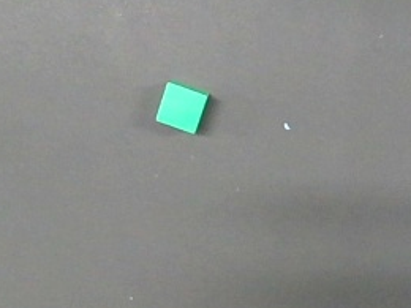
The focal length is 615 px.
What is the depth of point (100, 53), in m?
0.548
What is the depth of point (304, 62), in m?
0.548
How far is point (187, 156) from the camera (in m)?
0.571
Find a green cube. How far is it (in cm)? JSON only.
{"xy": [182, 109], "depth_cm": 53.4}
